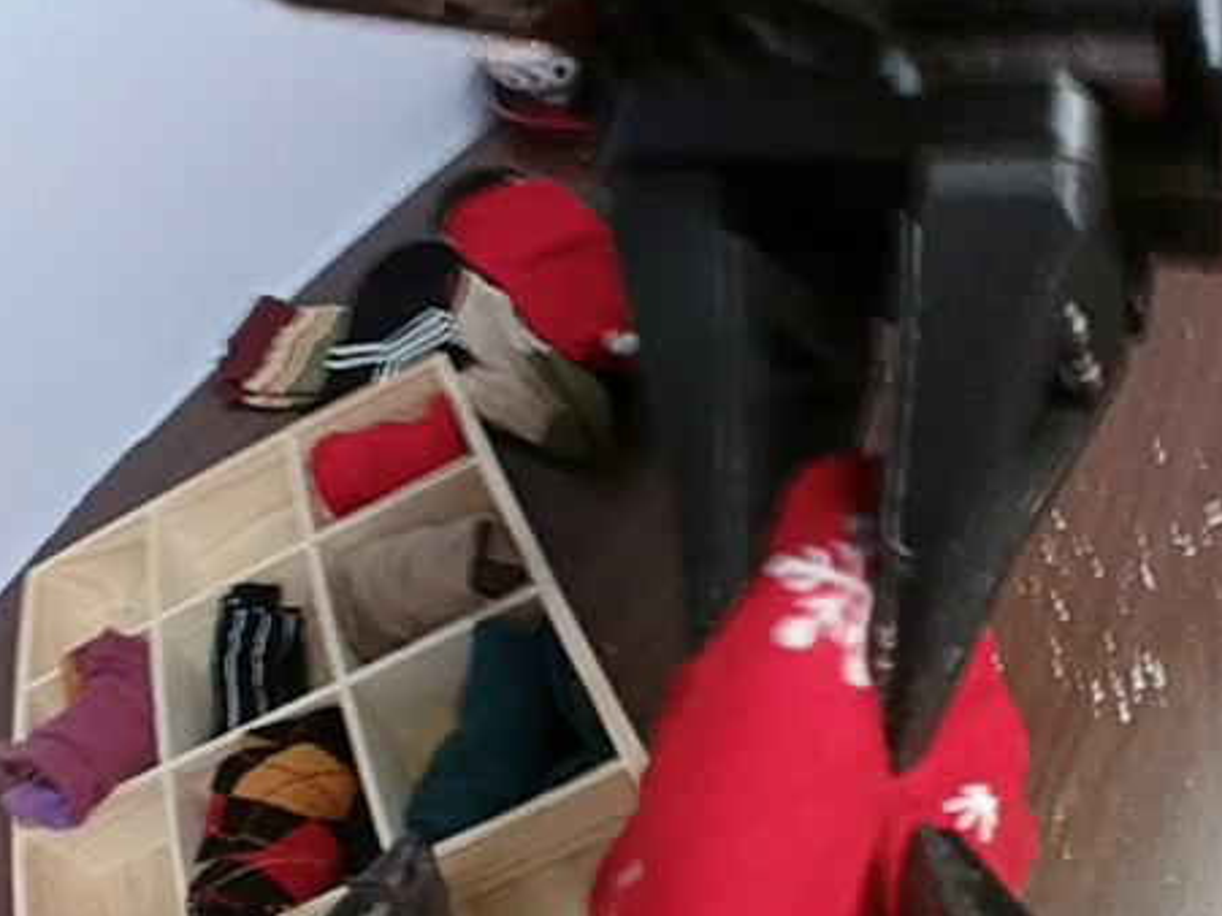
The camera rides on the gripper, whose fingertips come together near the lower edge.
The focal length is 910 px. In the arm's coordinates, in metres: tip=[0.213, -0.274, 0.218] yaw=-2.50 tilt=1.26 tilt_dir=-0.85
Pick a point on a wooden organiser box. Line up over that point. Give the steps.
Wooden organiser box: at (101, 890)
Where the gripper would land: (672, 874)
Error right in the picture: about -0.314 m
Error up in the picture: about 0.045 m
Picture right, in the arm's axes = (cos(yaw), sin(yaw)) = (cos(-2.50), sin(-2.50)) = (-0.801, -0.598)
Picture up, in the arm's axes = (-sin(yaw), cos(yaw)) = (0.598, -0.801)
Move = error right * picture right + error up * picture up = -0.314 * (-0.801, -0.598) + 0.045 * (0.598, -0.801) = (0.278, 0.152) m
New position = tip + move = (0.213, -0.274) + (0.278, 0.152) = (0.491, -0.122) m
Distance to move = sqrt(0.278^2 + 0.152^2) = 0.317 m
Already lined up (within 0.02 m)? 0.317 >= 0.02, so no
